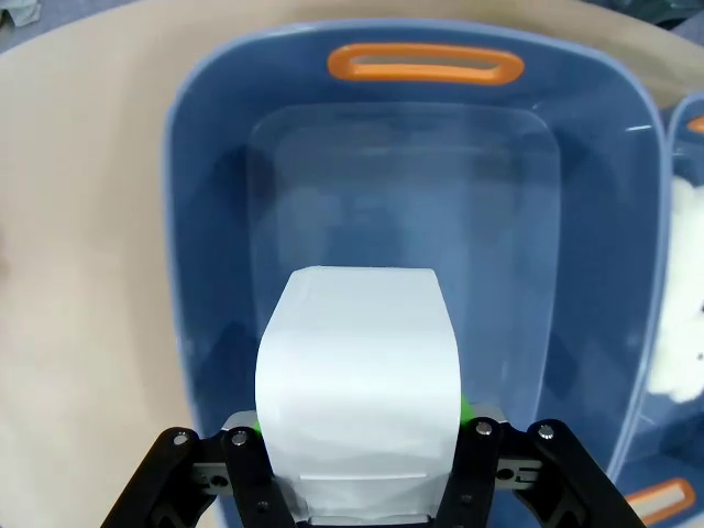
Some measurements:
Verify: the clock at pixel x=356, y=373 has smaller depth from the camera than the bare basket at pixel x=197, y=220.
yes
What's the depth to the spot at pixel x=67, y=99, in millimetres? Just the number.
205
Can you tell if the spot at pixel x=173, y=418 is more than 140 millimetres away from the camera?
yes
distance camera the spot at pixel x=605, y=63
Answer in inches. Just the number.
4.8
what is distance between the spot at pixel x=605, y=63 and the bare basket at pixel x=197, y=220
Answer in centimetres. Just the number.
18.1
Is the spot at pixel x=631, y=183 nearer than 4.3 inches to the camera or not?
no
